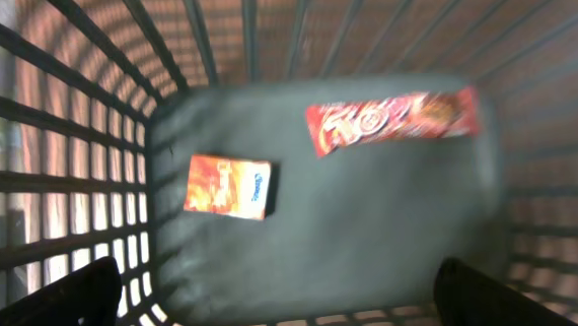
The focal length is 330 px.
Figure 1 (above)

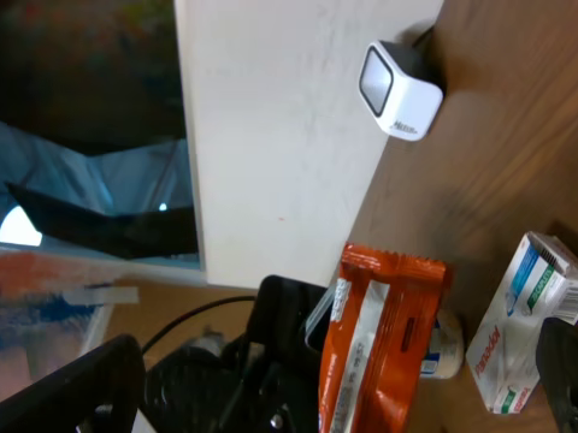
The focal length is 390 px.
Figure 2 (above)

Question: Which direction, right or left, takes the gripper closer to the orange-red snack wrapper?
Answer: Right.

